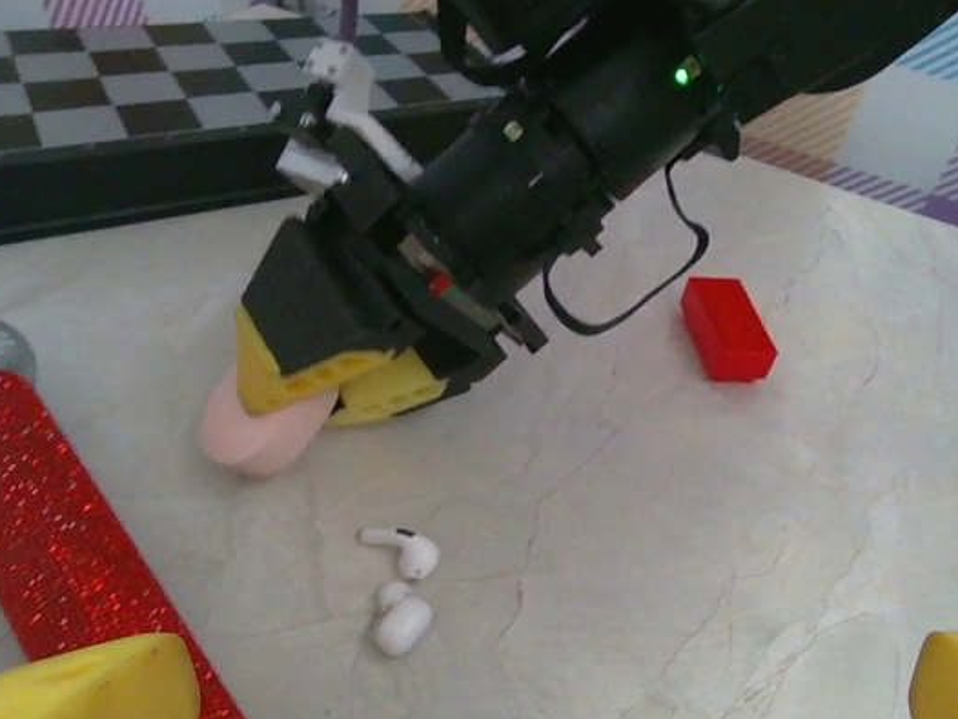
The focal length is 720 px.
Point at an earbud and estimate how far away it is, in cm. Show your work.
Position in the image: (417, 550)
Endpoints: (382, 529), (431, 571)
Span in the image = √((431 - 382)² + (571 - 529)²) = 65 px
True span ≈ 2.6 cm
Depth = focal length · true span / span in the image = 720 · 2.6 / 65 = 28.8 cm
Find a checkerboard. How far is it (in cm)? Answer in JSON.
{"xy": [86, 86], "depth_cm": 41.9}
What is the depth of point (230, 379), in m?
0.290
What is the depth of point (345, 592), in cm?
26.4
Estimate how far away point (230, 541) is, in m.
0.272
